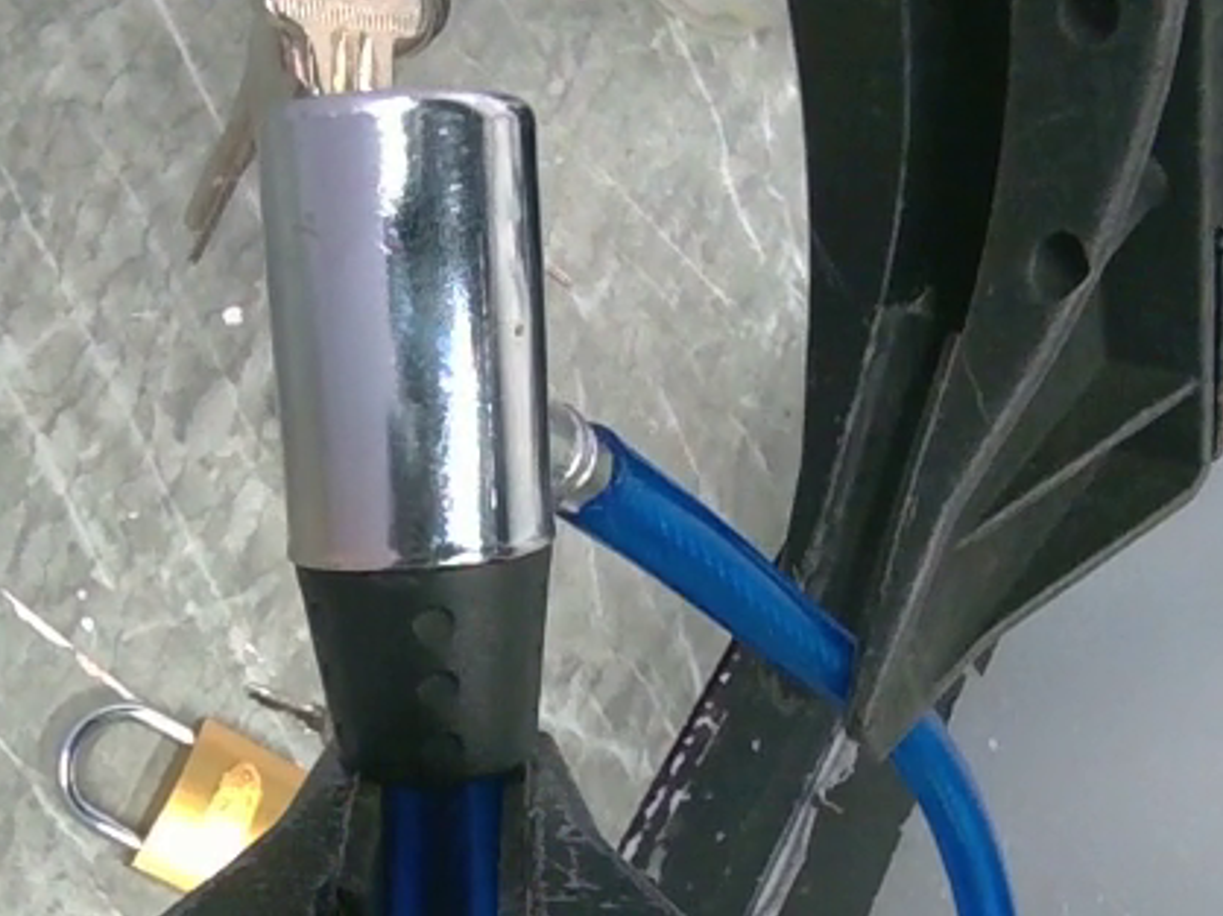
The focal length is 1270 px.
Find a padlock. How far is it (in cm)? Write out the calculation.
Location: (223, 797)
Endpoints: (126, 846), (210, 720)
Size in the image = sqrt((210 - 126)^2 + (846 - 720)^2) = 151 px
True size: about 4.4 cm
Depth = focal length * true size / size in the image = 1270 * 4.4 / 151 = 37.0 cm
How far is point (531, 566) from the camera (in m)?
0.121
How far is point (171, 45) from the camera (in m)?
0.412
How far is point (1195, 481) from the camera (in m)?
0.215
